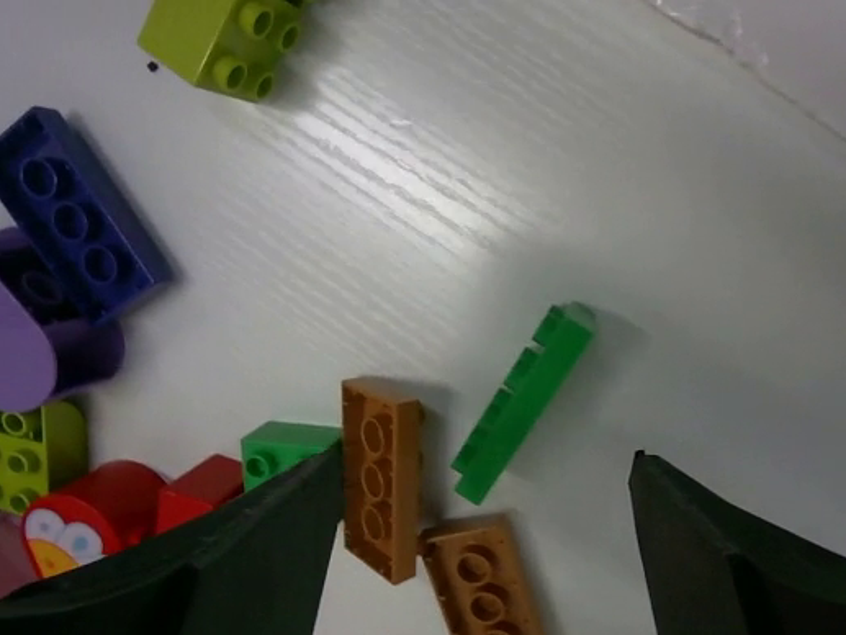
- Which side of the long green brick at pixel (524, 401) is the yellow-green brick at pixel (229, 41) not on, right or left?
- right
- Is pulling the long green brick at pixel (524, 401) to the right in the photo a way to move it away from the blue-violet brick at pixel (74, 213)?
- yes
- In a top-to-bottom list of what's in the photo, would the blue-violet brick at pixel (74, 213) be placed ahead of the yellow-green brick at pixel (229, 41)?
- no
- If this photo were flipped vertically, would the blue-violet brick at pixel (74, 213) appear on the left or right side of the gripper?
- left
- Judging by the camera image, is 'the gripper is not to the right of the yellow-green brick at pixel (229, 41)' true or false?
- false
